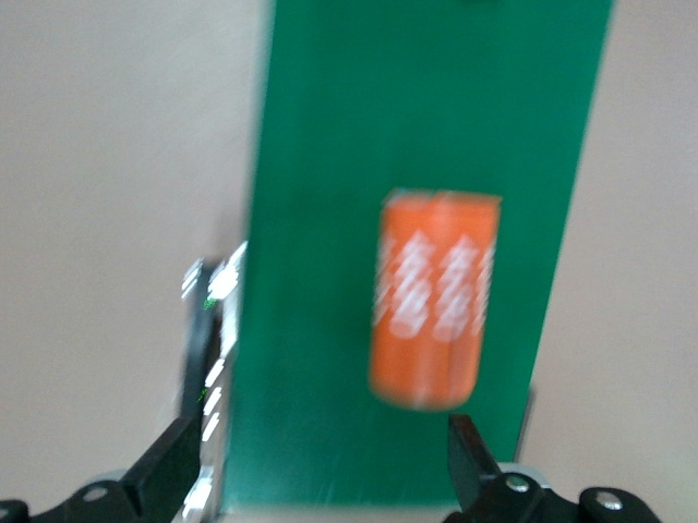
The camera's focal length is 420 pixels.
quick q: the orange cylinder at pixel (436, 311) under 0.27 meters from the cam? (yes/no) yes
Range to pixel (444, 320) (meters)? 0.179 meters
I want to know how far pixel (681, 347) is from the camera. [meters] 0.311 meters
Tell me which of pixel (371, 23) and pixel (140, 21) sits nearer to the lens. pixel (371, 23)
